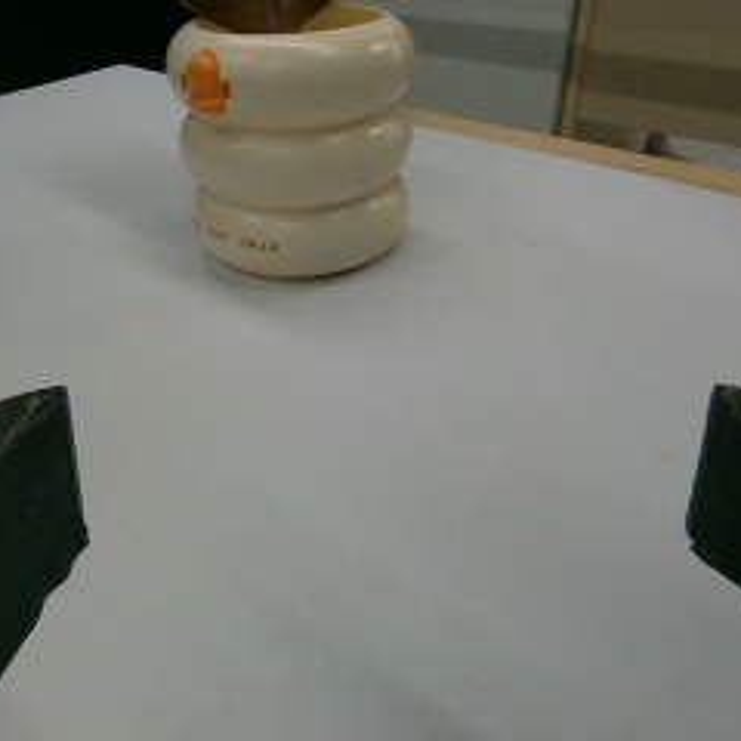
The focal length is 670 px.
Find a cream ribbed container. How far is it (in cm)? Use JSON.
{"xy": [297, 131], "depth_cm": 25.9}
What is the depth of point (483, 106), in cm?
151.6
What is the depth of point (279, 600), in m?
0.17
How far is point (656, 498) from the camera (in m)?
0.19
